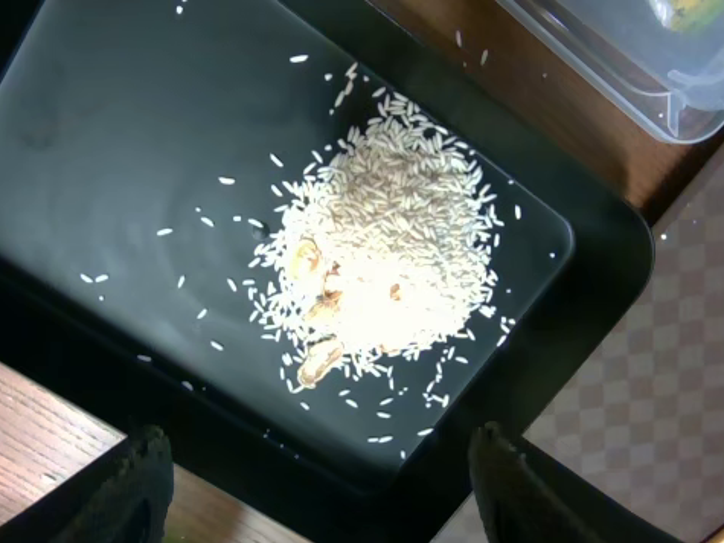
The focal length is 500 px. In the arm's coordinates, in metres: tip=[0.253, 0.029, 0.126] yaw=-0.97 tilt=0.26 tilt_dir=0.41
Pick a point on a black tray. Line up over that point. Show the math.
Black tray: at (349, 498)
Where the gripper would land: (301, 293)
Offset right in the picture ≈ 0.024 m
Offset up in the picture ≈ -0.106 m
Picture right, in the arm's axes = (cos(yaw), sin(yaw)) = (cos(-0.97), sin(-0.97)) = (0.565, -0.825)
Picture up, in the arm's axes = (-sin(yaw), cos(yaw)) = (0.825, 0.565)
Move = offset right × picture right + offset up × picture up = 0.024 × (0.565, -0.825) + (-0.106) × (0.825, 0.565) = (-0.074, -0.080) m
Target = tip + move = (0.253, 0.029) + (-0.074, -0.080) = (0.179, -0.051) m
Distance to move = √((-0.074)² + (-0.080)²) = 0.109 m
Lined up before the move (within 0.02 m)? 0.109 ≥ 0.02, so no
